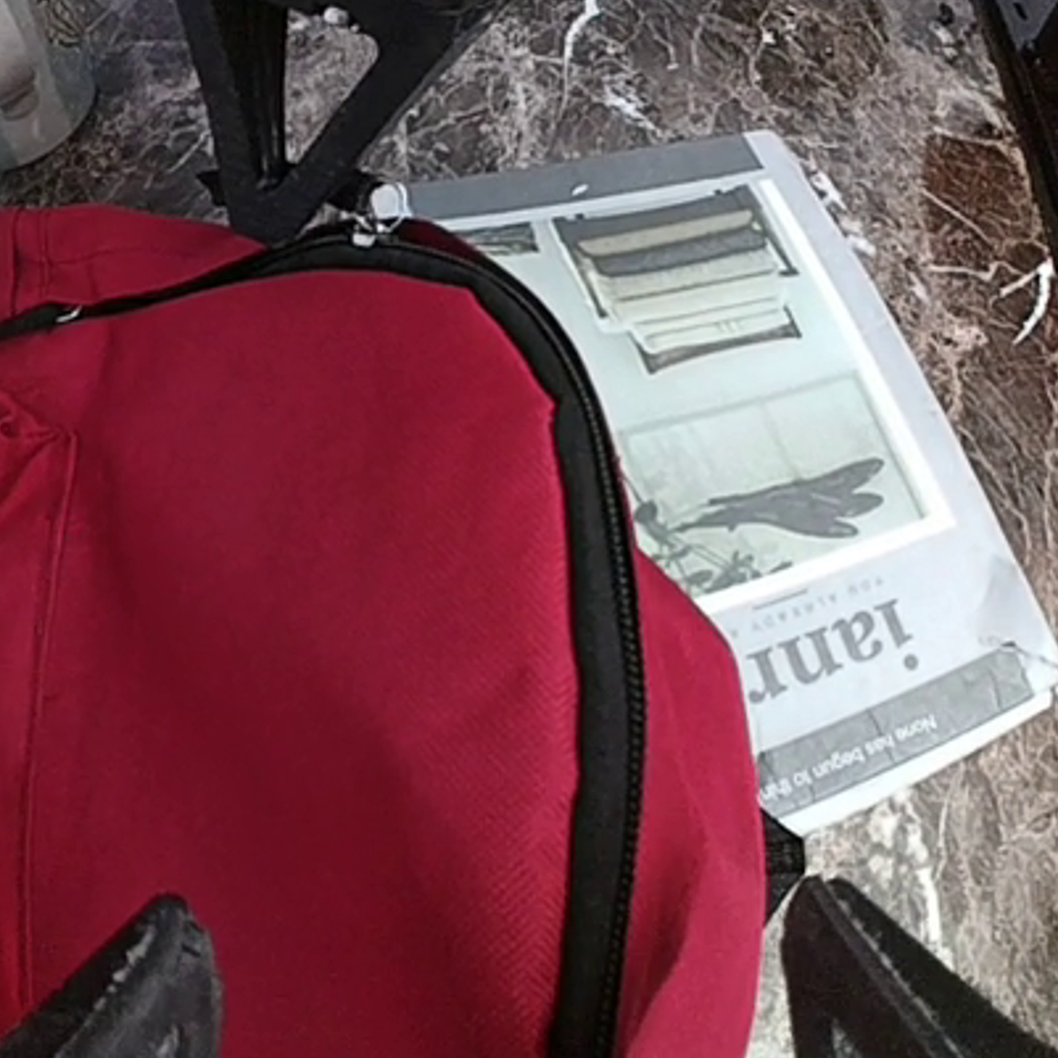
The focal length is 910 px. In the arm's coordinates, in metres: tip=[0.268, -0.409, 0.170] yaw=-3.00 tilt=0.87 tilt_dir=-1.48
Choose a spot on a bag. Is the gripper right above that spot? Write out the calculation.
Bag: at (228, 589)
Where the gripper would land: (473, 895)
Error right in the picture ≈ -0.054 m
Error up in the picture ≈ 0.066 m
Picture right, in the arm's axes = (cos(yaw), sin(yaw)) = (cos(-3.00), sin(-3.00)) = (-0.990, -0.141)
Picture up, in the arm's axes = (-sin(yaw), cos(yaw)) = (0.141, -0.990)
Move = error right × picture right + error up × picture up = -0.054 × (-0.990, -0.141) + 0.066 × (0.141, -0.990) = (0.063, -0.058) m
New position = tip + move = (0.268, -0.409) + (0.063, -0.058) = (0.331, -0.467) m
Distance to move = √(0.063² + (-0.058)²) = 0.086 m
Lined up (within 0.02 m)? 0.086 ≥ 0.02, so no
